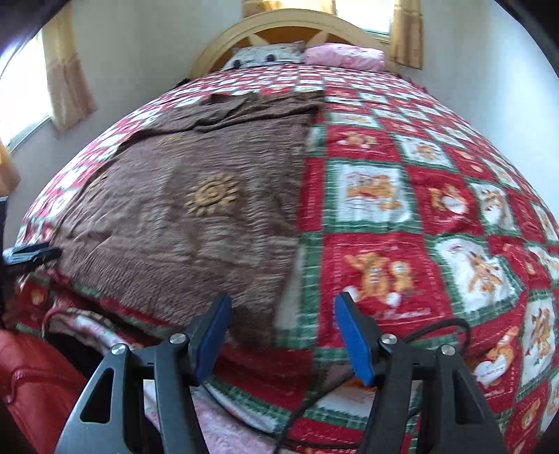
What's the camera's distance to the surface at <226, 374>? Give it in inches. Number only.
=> 4.5
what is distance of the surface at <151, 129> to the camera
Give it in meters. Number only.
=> 0.357
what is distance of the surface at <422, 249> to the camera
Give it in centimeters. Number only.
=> 14.8
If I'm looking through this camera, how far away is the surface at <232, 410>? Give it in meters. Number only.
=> 0.113
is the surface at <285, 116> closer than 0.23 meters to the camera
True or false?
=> False
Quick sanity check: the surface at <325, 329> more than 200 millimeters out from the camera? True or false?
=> False
